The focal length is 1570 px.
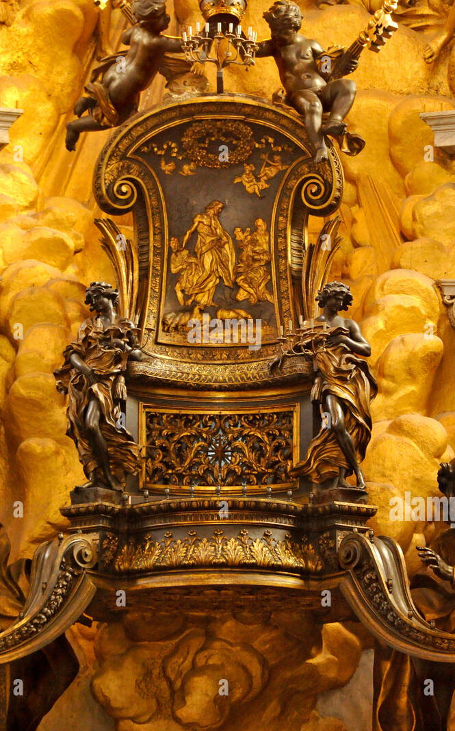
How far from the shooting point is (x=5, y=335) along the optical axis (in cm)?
1318

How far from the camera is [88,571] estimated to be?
35.6ft

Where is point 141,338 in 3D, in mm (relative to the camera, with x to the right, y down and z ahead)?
(-656, -207, 12038)

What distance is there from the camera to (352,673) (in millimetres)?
12418

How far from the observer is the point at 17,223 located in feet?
43.9

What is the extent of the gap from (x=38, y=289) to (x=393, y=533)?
3.54 meters

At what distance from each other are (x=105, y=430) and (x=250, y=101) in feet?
9.75

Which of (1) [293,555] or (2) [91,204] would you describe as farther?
(2) [91,204]

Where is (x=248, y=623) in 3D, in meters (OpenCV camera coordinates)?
(0.17, 2.03, 12.35)

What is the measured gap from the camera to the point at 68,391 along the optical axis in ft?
36.8

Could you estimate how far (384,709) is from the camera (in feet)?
37.2

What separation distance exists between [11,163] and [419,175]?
356 centimetres

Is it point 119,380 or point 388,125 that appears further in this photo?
point 388,125

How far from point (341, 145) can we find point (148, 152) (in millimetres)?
1564

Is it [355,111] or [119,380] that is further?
[355,111]

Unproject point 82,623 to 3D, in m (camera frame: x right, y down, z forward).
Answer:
(-1.09, 1.93, 11.75)

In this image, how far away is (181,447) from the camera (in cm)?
1176

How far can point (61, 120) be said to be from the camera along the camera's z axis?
46.8 feet

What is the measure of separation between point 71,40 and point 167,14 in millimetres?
1434

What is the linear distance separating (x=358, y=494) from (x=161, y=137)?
10.9ft

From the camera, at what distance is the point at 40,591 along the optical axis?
10.8m
